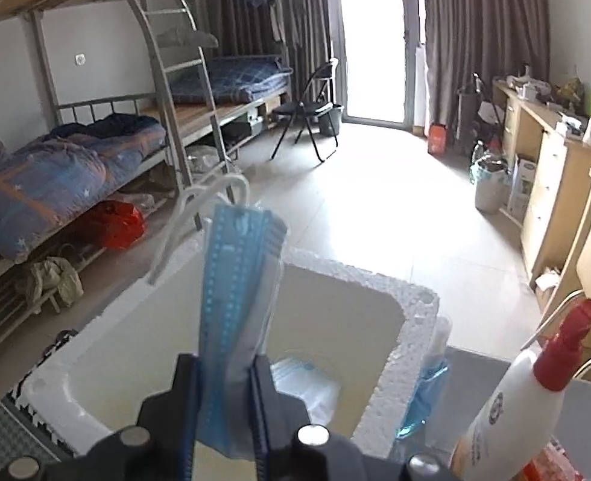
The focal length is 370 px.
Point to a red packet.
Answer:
[550,476]

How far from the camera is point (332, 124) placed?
312.3cm

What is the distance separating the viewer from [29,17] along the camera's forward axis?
1.600 m

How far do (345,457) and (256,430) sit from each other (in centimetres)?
2.6

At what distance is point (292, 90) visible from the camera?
3386mm

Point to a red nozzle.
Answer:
[561,356]

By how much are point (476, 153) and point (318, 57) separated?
1718 millimetres

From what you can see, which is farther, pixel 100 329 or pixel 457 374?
pixel 457 374

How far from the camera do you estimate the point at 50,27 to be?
1.783 metres

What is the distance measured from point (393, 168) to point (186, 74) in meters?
1.953

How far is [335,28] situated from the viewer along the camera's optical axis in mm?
3147

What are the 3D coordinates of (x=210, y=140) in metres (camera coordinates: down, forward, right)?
(-0.711, 2.508, -0.578)

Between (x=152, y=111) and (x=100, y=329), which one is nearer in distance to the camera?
(x=100, y=329)

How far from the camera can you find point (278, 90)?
314.2cm

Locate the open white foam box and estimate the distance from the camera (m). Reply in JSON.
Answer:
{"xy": [414, 342], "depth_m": 0.177}

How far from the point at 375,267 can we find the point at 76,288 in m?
1.384

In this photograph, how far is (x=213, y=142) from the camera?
2.505m

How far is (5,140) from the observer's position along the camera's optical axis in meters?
1.692

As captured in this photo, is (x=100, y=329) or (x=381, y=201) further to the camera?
(x=381, y=201)

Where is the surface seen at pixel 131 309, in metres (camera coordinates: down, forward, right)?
(0.039, 0.196, -0.094)

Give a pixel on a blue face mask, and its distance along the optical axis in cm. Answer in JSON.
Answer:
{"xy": [242, 283], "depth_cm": 10.5}
